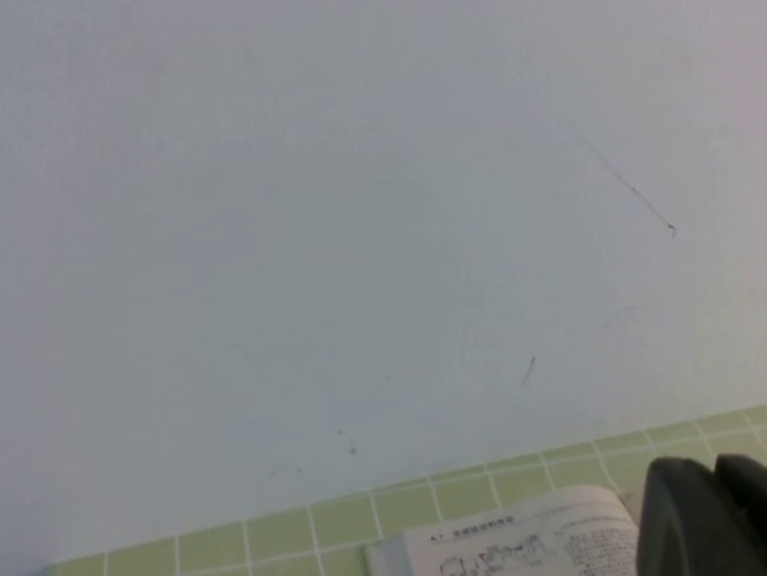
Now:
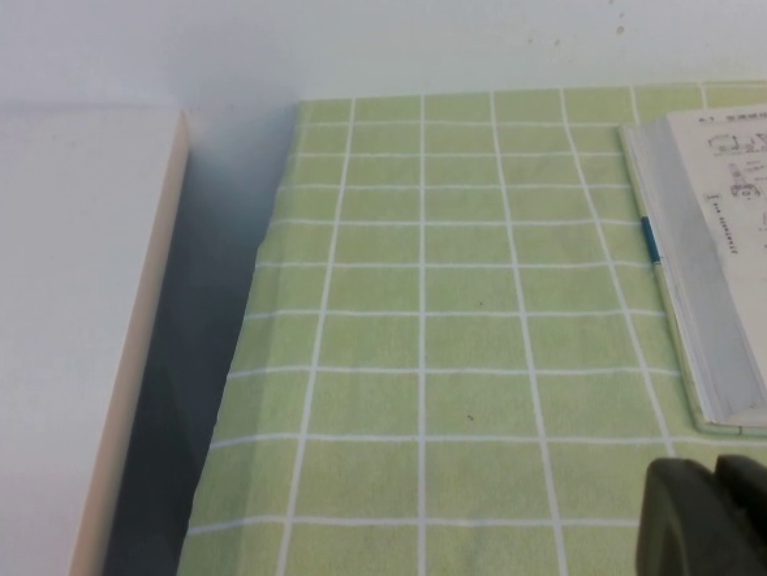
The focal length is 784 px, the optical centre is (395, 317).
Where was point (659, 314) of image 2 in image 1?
out of view
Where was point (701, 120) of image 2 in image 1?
[432, 539]
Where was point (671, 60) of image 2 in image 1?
[400, 464]
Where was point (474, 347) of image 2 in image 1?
out of view
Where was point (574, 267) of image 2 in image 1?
out of view
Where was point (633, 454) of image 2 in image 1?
out of view
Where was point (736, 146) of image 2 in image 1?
[463, 573]
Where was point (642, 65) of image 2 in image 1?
[377, 473]
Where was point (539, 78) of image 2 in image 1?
[288, 500]
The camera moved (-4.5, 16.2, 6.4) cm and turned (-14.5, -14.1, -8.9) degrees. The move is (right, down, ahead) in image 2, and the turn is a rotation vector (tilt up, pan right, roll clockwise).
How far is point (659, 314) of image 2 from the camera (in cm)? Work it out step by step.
In image 1: out of view, so can't triangulate
Estimated depth: about 39.7 cm
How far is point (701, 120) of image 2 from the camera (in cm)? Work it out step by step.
In image 1: (432, 539)
Lens distortion: small
Without the rotation = (432, 539) rotated by (14.5, 14.1, 8.9) degrees = (606, 357)
Parallax in y = 357 - 120 = 237 px
Pixels from centre = 357 - 317 = 40 px
Depth = (focal length * move down - pixels from centre * move ahead) / parallax = (784 * 16.2 - 40 * 6.4) / 237 = (12700.8 - 256) / 237 = 12444.8 / 237 = 52.5 cm
